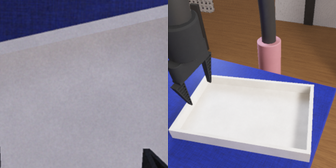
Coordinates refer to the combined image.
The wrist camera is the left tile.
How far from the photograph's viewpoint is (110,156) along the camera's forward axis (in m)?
0.24

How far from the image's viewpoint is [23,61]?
0.22 metres

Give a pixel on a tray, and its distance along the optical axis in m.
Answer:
(107, 114), 0.237 m

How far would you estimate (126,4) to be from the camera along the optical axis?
226 mm

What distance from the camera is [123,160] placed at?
9.72 inches

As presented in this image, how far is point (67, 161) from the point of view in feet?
0.79

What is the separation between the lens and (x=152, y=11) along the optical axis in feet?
0.66

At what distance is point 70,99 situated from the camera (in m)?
0.23
